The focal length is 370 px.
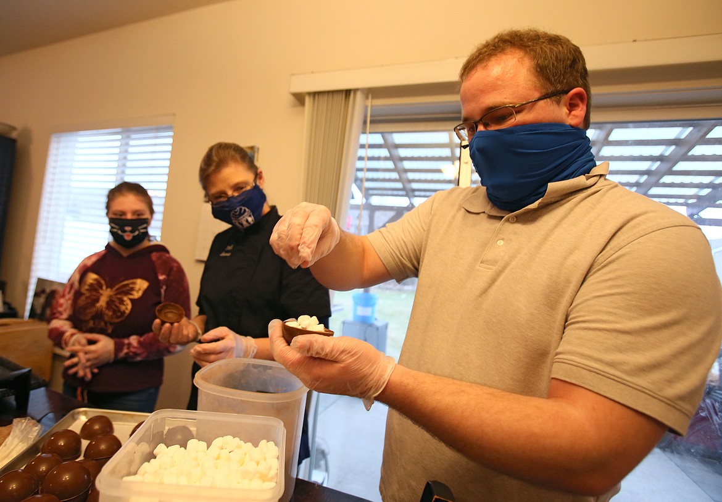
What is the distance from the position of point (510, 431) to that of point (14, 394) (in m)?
1.55

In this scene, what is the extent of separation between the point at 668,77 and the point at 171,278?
8.23ft

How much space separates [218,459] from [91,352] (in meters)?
1.34

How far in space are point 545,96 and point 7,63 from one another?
17.5 ft

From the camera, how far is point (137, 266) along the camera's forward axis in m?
1.87

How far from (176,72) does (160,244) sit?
1.64 meters

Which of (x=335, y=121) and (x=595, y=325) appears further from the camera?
(x=335, y=121)

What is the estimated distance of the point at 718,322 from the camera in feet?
2.14

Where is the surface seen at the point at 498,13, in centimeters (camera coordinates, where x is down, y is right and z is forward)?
(-122, 71, 189)

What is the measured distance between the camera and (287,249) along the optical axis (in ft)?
3.12

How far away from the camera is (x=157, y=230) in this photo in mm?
2893

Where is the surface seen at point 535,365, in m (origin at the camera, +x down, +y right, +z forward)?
(0.26, 0.39, 0.83)

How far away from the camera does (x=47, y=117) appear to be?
139 inches

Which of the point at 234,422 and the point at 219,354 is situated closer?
the point at 234,422

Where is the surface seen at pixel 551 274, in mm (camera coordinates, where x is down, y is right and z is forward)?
(52, 425, 820)

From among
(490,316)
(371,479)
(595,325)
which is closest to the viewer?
(595,325)

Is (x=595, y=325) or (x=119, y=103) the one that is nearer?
(x=595, y=325)

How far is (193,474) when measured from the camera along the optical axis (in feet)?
2.05

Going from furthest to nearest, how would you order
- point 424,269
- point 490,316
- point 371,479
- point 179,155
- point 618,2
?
point 179,155
point 371,479
point 618,2
point 424,269
point 490,316

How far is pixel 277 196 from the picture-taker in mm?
2383

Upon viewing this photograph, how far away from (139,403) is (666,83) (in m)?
2.85

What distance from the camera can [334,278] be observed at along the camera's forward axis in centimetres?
116

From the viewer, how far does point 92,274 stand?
6.12ft
